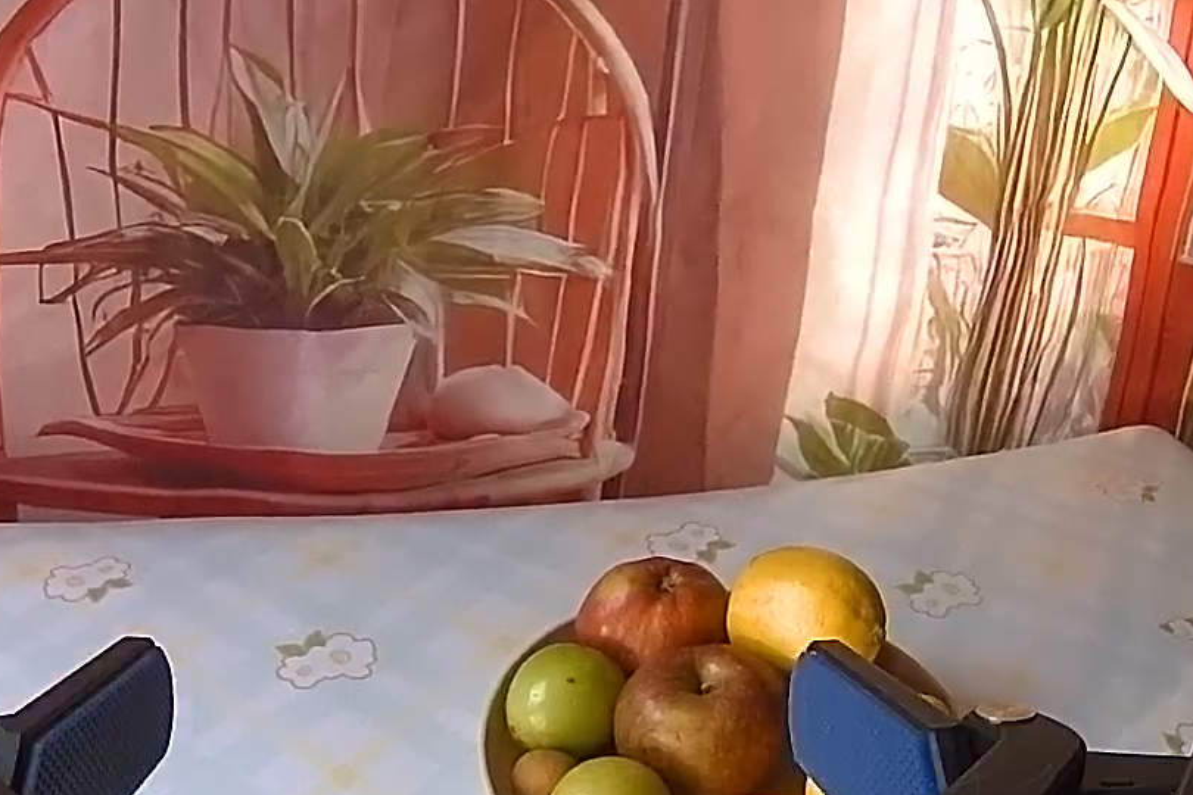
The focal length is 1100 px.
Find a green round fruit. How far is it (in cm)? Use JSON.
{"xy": [558, 697], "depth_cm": 40.3}
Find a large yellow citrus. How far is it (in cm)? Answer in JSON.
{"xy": [796, 596], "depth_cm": 39.4}
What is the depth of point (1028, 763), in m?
0.085
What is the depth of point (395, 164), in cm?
60.9
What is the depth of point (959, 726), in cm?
10.0
